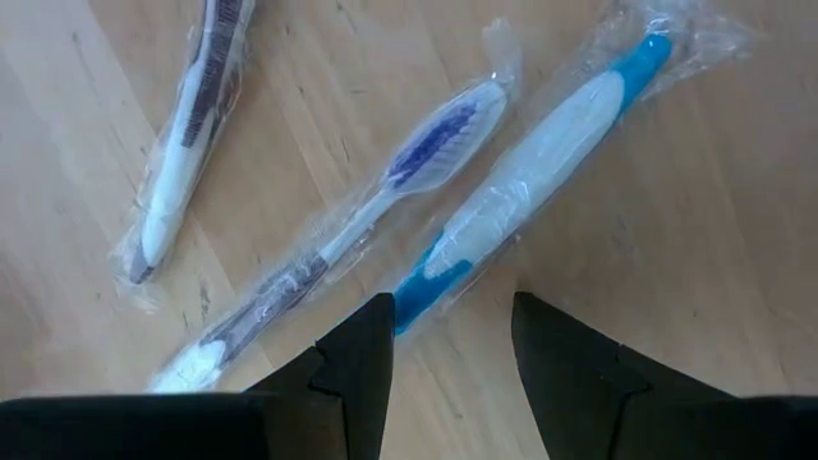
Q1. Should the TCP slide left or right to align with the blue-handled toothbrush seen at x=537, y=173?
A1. Easy: right.

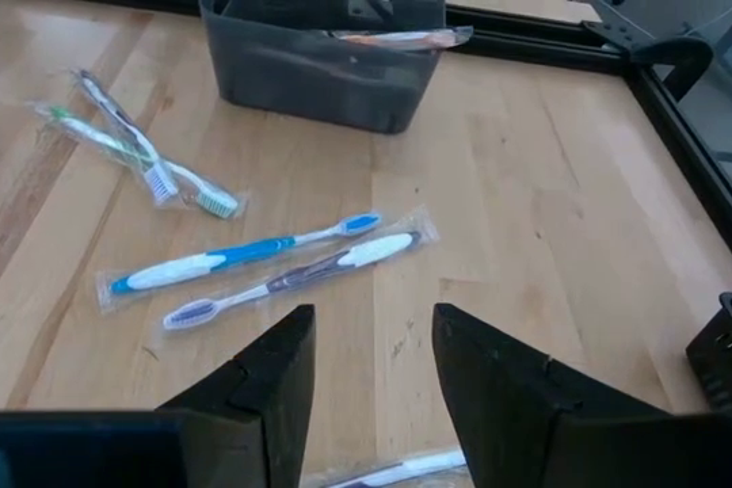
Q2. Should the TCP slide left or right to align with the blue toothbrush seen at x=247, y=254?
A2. Easy: left.

